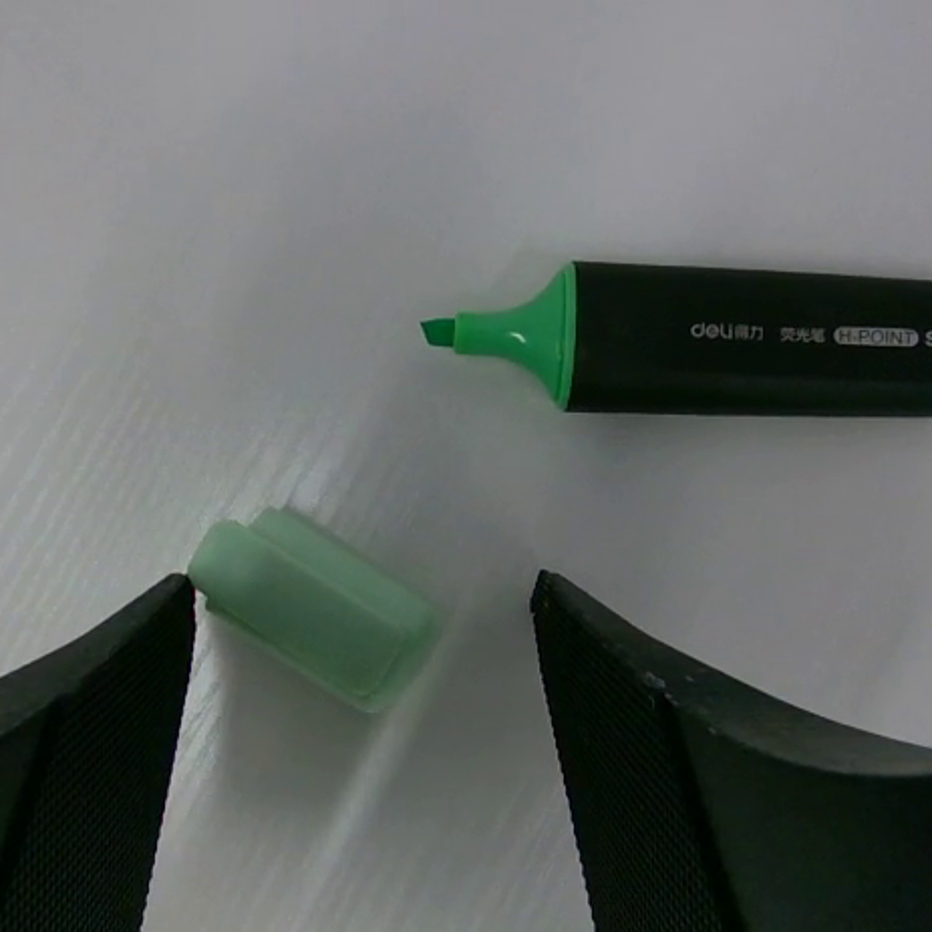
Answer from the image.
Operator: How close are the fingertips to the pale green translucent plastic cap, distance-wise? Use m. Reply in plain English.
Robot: Approximately 0.010 metres.
